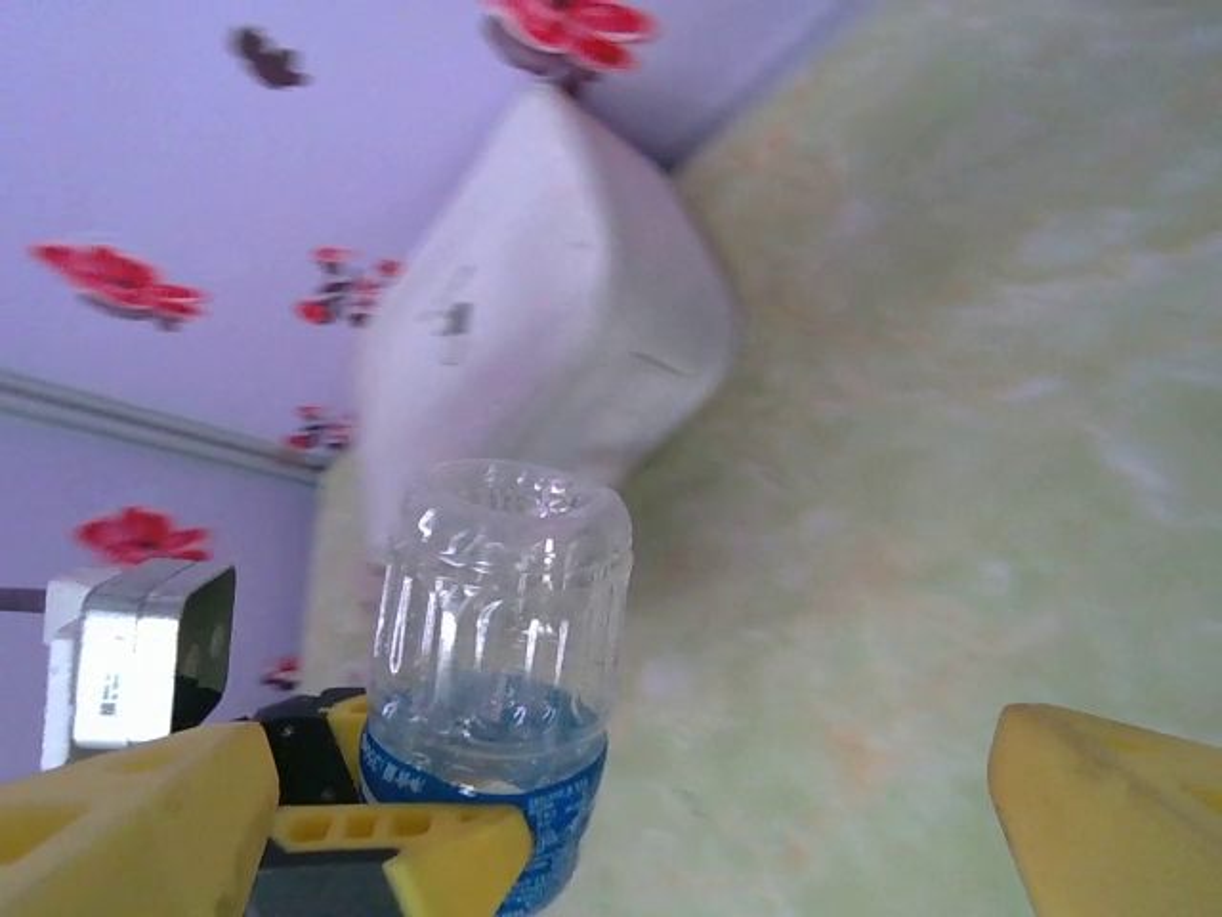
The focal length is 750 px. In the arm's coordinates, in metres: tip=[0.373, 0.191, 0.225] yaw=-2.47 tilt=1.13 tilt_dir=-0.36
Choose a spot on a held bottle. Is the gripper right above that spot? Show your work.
Held bottle: at (501, 612)
Where the gripper would land: (1150, 778)
Error right in the image: about -0.085 m
Error up in the image: about 0.041 m
Image right, in the arm's axes = (cos(yaw), sin(yaw)) = (cos(-2.47), sin(-2.47)) = (-0.783, -0.622)
Image up, in the arm's axes = (-sin(yaw), cos(yaw)) = (0.622, -0.783)
Move = error right * image right + error up * image up = -0.085 * (-0.783, -0.622) + 0.041 * (0.622, -0.783) = (0.092, 0.021) m
Target = tip + move = (0.373, 0.191) + (0.092, 0.021) = (0.465, 0.212) m
Length of the move = sqrt(0.092^2 + 0.021^2) = 0.094 m
Lined up (within 0.02 m)? 0.094 >= 0.02, so no
